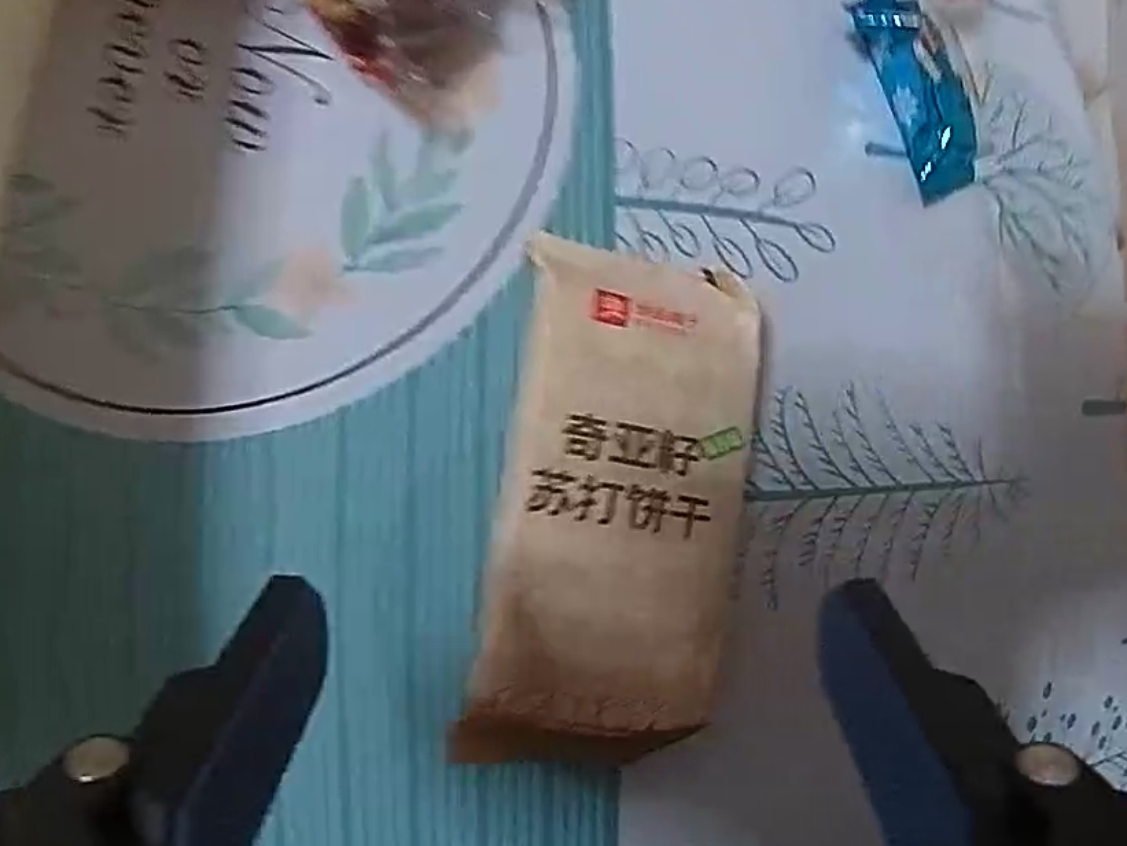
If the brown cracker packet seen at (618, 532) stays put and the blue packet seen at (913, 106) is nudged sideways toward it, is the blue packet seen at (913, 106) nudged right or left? left
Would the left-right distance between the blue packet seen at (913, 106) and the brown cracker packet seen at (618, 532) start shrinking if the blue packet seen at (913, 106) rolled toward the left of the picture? yes
